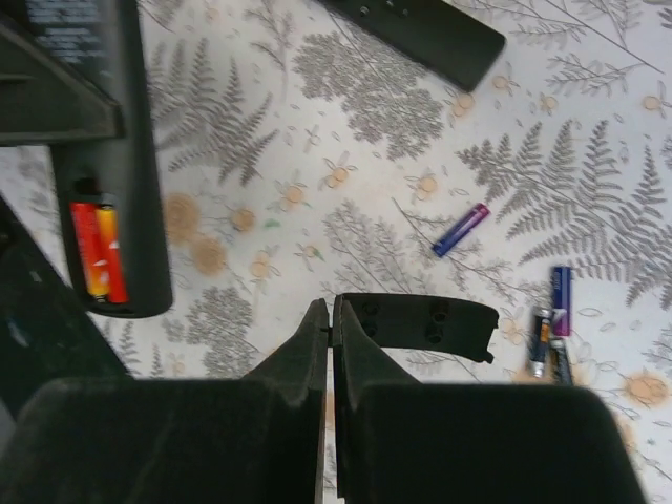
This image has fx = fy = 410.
I'd like to know how much farther the single purple battery near column 460, row 230 is than the surface at column 90, row 104 from where the camera is.
Answer:
Close to 4.3 inches.
How far from the camera would you say the surface at column 311, row 218 is?
Answer:
11.6 inches or so.
Give me the depth of the plain black bar near column 420, row 26.
Answer:
The camera is 10.4 inches from the plain black bar near column 420, row 26.
Does the surface at column 573, row 113 fall at a range of less than 19 inches from the camera? (Y/N)
Answer:
Y
How far back from the surface at column 102, row 55 is the surface at column 490, row 379 along the optical axis?
Answer:
Around 4.4 inches, I think.
